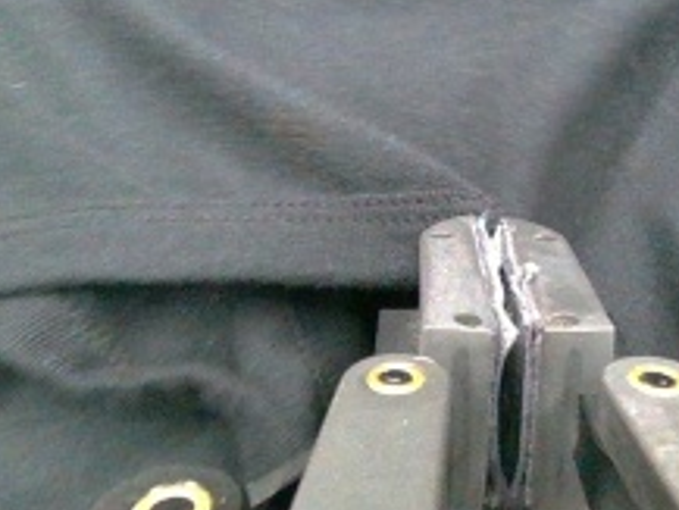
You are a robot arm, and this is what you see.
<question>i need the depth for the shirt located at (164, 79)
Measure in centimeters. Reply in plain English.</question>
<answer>The shirt located at (164, 79) lies at roughly 17.5 centimeters from the camera.</answer>
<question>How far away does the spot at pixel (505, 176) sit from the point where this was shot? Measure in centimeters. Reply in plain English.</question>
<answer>The spot at pixel (505, 176) appears at a camera distance of 15.8 centimeters.</answer>
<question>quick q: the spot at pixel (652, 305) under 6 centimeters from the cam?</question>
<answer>no</answer>
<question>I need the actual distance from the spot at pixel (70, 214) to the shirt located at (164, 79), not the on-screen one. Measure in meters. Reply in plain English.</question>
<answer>The segment joining the spot at pixel (70, 214) and the shirt located at (164, 79) has a length of 0.045 meters.</answer>
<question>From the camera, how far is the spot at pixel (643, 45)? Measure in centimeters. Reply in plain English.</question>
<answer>From where the picture was taken, the spot at pixel (643, 45) is about 17.9 centimeters away.</answer>
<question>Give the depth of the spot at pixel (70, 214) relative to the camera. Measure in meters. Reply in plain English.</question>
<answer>The camera sees the spot at pixel (70, 214) at a depth of 0.149 meters.</answer>
